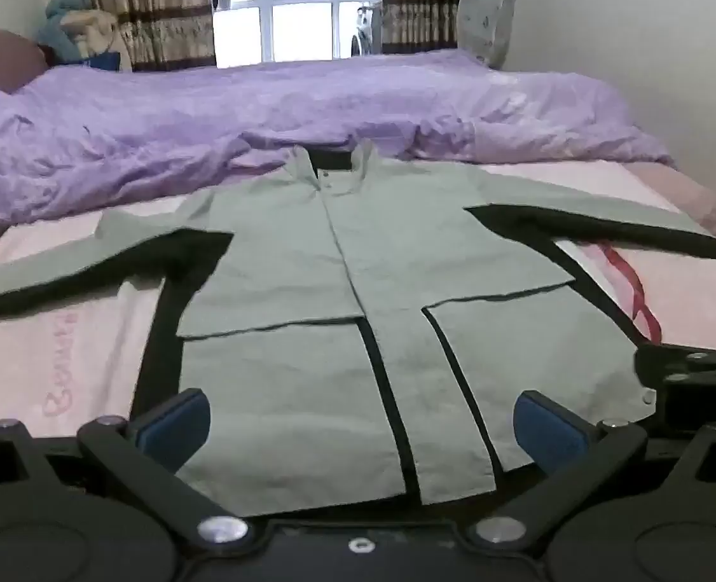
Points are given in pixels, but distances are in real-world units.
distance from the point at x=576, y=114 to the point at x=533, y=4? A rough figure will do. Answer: I'd say 1.5 m.
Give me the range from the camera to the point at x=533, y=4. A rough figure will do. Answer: That's 2.2 m.
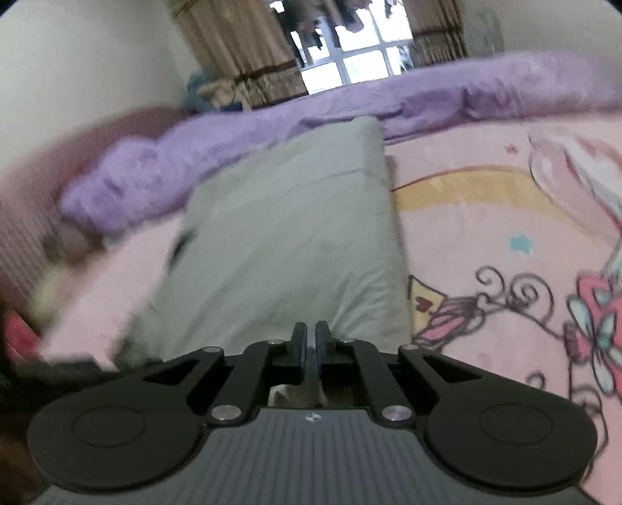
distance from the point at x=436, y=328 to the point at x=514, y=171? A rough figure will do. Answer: I'd say 0.3 m.
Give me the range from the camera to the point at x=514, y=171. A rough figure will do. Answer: That's 0.3 m.
